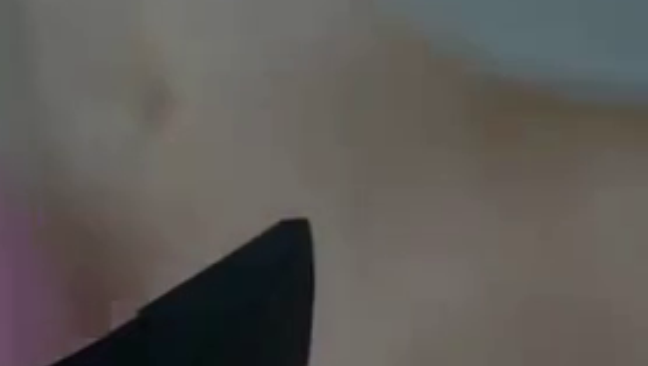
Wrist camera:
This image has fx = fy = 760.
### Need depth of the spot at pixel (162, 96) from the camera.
281 millimeters.

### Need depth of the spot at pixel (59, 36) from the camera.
299 millimeters.

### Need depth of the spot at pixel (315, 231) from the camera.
255 millimeters.

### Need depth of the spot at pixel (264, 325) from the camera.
86 millimeters.

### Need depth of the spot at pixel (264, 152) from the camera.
265 millimeters.

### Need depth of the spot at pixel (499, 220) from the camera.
236 millimeters.

